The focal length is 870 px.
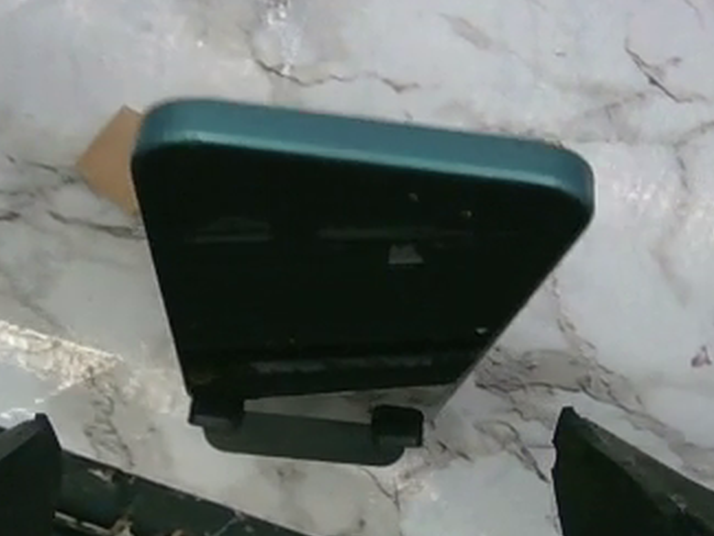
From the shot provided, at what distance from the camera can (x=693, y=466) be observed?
1.012ft

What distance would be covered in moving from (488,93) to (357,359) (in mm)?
129

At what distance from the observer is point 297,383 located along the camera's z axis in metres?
0.229

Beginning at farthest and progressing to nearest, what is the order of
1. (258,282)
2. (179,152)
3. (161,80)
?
(161,80), (258,282), (179,152)

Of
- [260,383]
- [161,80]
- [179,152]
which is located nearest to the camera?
[179,152]

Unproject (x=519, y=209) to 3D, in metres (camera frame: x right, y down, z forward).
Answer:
(0.024, -0.009, 0.131)

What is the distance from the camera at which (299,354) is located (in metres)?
0.206

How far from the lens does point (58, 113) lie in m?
0.290

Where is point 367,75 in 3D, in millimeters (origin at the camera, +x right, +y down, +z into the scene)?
(4, -64, 295)

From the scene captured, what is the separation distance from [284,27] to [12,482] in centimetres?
20.3

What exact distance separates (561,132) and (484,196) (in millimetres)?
183

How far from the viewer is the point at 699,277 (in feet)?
1.001

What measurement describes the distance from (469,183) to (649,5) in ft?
0.683

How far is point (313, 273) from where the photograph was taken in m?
0.160

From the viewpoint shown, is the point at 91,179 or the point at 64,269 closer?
the point at 91,179

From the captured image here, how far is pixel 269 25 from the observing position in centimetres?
29.2

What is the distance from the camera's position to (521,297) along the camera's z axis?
0.536ft

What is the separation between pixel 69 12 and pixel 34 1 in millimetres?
12

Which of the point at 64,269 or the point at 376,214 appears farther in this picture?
the point at 64,269

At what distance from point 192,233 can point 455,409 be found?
0.178 meters

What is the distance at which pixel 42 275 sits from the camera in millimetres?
292

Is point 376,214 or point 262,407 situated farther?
point 262,407

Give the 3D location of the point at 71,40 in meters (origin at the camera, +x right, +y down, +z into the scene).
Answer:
(-0.095, -0.075, 0.289)
